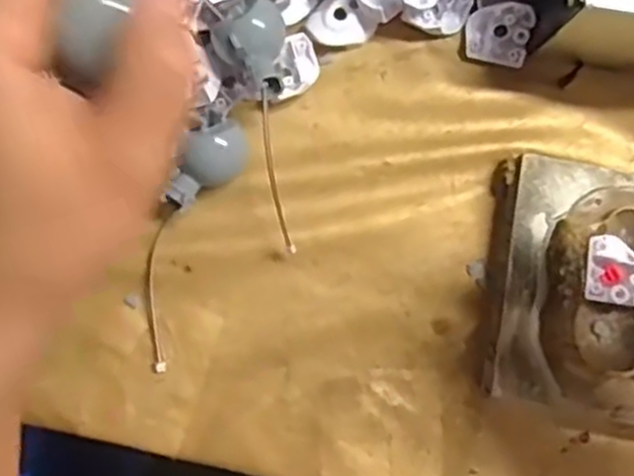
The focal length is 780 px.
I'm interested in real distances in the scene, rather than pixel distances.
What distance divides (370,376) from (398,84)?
0.491 feet

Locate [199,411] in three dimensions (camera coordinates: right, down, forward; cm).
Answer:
(-5.8, 8.4, 38.7)

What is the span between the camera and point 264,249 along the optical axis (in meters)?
0.393

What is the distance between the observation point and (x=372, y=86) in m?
0.405

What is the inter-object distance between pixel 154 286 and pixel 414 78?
0.566 feet

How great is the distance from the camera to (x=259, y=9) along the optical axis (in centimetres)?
36.5

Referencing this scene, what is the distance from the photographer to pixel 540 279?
0.375m

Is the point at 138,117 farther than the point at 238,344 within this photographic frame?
No

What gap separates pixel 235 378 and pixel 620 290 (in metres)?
0.186

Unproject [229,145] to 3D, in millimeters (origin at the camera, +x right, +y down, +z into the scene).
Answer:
(-43, -45, 374)

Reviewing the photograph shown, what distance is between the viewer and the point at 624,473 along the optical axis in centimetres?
39.9

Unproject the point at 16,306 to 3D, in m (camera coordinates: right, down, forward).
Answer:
(-0.073, 0.017, 0.187)

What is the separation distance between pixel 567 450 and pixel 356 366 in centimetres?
10.9

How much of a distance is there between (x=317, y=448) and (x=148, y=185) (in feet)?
0.780

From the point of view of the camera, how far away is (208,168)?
37.4 centimetres

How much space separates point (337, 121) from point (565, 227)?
122 mm

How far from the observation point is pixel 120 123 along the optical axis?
17.8 cm

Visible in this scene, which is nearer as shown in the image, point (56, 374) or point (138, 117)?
point (138, 117)

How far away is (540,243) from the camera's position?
37.8 centimetres

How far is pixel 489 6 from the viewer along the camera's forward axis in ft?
1.309
